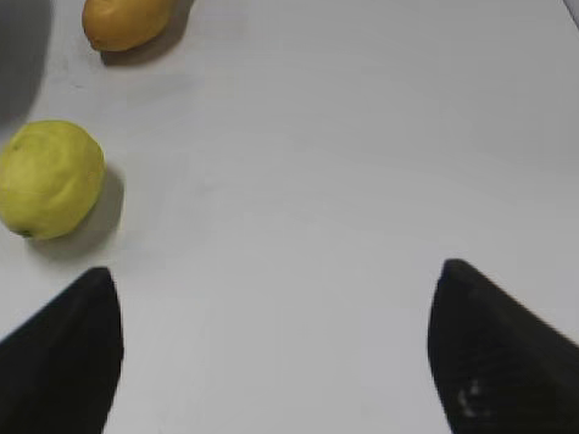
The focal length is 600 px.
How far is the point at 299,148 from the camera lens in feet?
1.300

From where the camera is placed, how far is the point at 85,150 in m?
0.344

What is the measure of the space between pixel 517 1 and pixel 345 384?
0.335 meters

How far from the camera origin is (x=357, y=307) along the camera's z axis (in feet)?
1.096

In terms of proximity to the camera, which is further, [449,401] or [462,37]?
[462,37]

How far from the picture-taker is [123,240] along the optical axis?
14.23 inches

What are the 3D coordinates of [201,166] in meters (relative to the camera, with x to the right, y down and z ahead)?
(-0.058, -0.033, 0.390)

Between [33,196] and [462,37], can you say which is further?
[462,37]

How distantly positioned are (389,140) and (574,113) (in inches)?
5.00

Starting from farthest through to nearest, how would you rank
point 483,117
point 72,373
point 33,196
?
point 483,117
point 33,196
point 72,373

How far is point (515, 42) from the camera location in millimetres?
444

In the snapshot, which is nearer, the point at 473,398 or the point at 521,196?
the point at 473,398

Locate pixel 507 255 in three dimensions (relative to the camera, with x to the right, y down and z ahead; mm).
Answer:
(126, 22, 349)

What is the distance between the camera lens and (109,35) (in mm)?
406

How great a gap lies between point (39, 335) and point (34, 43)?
431 millimetres

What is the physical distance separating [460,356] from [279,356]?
22.1 centimetres

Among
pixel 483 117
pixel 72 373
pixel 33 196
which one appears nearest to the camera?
pixel 72 373

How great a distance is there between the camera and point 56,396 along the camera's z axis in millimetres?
89

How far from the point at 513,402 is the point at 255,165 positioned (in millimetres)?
311

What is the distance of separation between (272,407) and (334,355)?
0.137ft

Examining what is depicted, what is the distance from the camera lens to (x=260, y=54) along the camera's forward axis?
1.464ft

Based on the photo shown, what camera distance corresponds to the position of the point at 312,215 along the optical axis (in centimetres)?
36.7

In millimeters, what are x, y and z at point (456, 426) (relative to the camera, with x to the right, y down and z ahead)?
(30, 38, 112)
